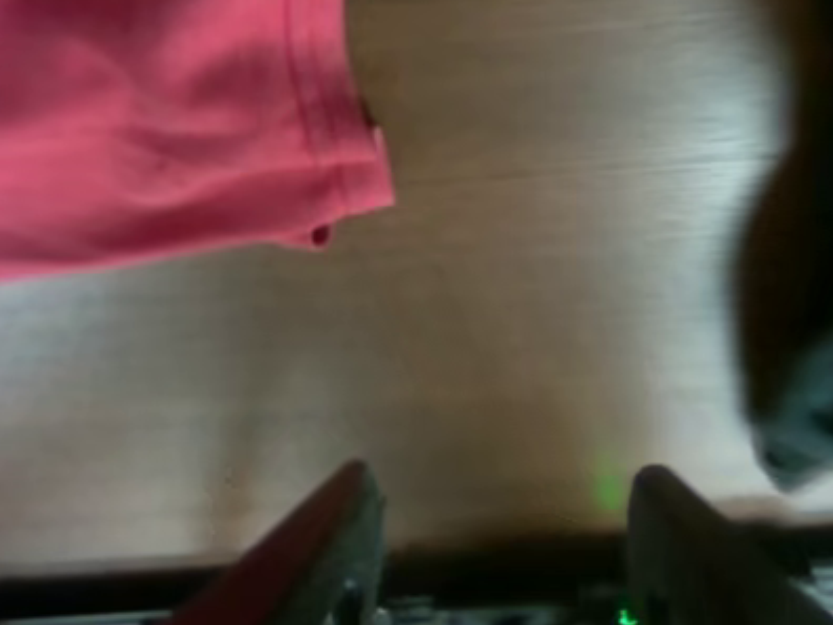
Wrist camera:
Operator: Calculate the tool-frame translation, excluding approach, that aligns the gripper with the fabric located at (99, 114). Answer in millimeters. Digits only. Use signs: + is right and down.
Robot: [-115, -25]
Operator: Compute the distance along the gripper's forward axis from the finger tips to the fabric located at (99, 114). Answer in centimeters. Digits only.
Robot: 11.8
